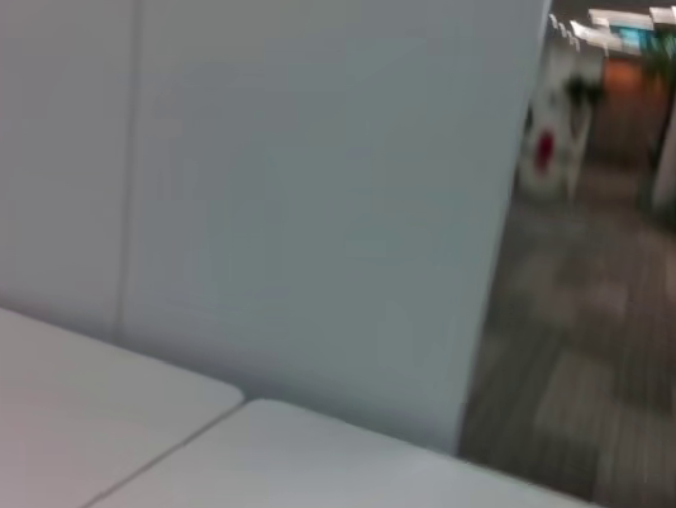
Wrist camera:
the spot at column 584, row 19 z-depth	492.0 cm
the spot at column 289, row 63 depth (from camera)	71.8 cm
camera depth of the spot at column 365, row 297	73.9 cm
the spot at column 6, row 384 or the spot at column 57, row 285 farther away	the spot at column 57, row 285
